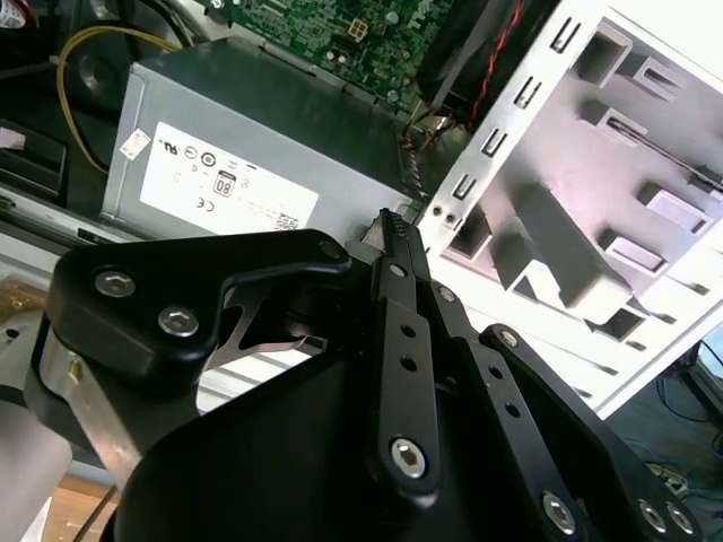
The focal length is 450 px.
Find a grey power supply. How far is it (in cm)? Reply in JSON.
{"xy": [237, 143], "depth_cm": 20.0}
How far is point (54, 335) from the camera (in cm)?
7.7
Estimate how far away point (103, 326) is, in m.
0.07
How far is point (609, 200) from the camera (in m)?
0.36
